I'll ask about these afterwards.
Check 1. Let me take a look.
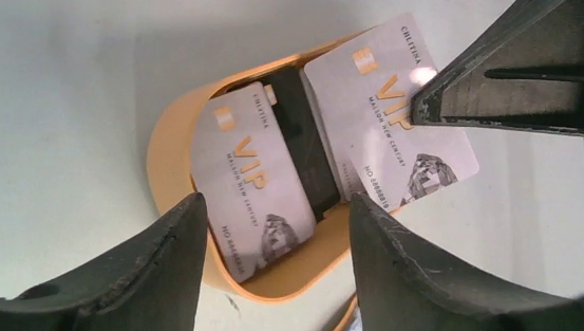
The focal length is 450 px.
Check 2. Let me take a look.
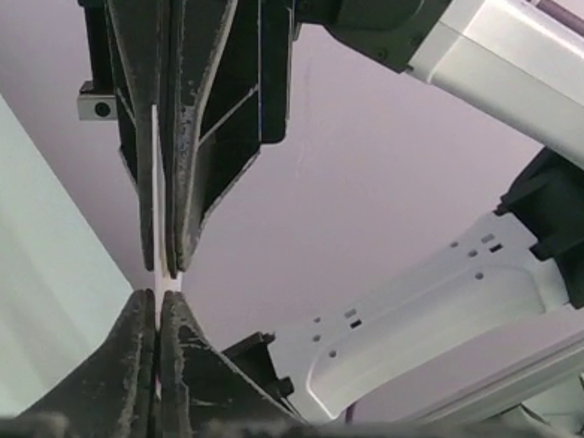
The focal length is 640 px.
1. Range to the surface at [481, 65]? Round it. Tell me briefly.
Looks like 34 centimetres.
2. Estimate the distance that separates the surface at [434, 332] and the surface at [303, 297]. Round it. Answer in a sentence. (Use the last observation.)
The distance is about 37 centimetres.
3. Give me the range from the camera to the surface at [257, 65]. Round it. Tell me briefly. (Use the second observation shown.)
22 centimetres or so.
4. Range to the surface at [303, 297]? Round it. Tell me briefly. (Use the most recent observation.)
About 81 centimetres from the camera.
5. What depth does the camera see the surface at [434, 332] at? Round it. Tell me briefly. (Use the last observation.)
Approximately 45 centimetres.
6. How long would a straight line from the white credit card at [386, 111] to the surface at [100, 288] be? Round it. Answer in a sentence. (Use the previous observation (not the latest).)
The distance is about 17 centimetres.
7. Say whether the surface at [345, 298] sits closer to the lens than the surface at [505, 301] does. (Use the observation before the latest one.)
no
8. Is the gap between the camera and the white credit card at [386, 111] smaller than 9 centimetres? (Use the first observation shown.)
no
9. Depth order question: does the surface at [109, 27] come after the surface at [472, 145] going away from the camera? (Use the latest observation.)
no
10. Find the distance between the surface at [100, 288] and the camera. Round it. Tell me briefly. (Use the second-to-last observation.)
8 centimetres or so.
